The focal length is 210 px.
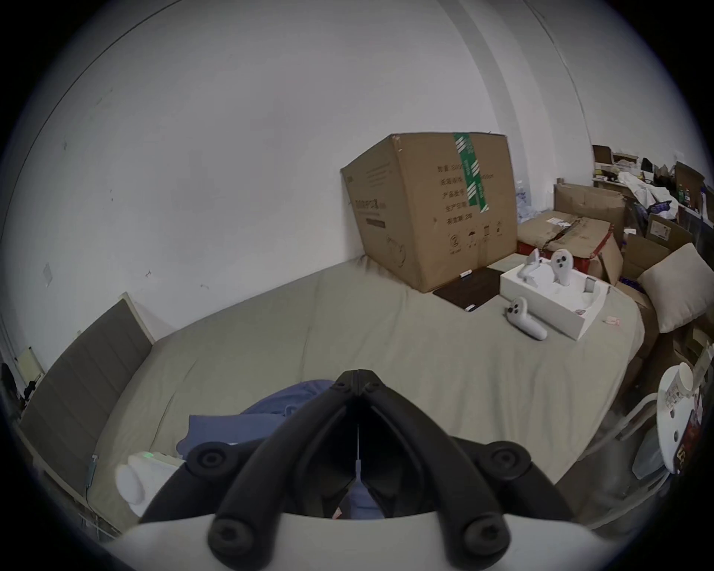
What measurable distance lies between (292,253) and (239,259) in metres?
0.287

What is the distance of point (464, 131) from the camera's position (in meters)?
1.097

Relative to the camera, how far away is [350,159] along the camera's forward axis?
0.992 metres

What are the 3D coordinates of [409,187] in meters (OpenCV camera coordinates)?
(0.143, -0.270, 0.527)

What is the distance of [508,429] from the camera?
8.73 inches

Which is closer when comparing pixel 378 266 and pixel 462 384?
pixel 462 384

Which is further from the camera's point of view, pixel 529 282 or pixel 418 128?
pixel 418 128

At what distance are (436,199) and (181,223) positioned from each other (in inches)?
46.24

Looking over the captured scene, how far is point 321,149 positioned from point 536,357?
3.859 ft

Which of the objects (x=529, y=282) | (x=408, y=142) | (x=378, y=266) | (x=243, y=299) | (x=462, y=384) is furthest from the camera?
(x=243, y=299)

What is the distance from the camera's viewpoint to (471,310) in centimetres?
51.2

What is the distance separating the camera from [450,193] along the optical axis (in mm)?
563

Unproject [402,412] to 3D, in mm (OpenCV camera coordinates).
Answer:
(17, 47, 69)

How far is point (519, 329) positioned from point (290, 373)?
1.846 feet

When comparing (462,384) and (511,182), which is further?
(511,182)

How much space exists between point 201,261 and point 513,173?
59.25 inches

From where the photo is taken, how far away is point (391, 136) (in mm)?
470

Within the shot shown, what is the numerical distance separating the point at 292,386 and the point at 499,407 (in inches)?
16.31

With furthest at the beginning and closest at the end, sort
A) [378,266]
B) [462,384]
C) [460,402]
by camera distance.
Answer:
[378,266] → [462,384] → [460,402]

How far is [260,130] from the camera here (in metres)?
0.793

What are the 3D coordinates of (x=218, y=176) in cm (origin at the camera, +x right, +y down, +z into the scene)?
(-68.5, -54.6, 81.2)

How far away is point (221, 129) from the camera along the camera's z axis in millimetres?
718

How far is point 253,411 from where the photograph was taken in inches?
14.92
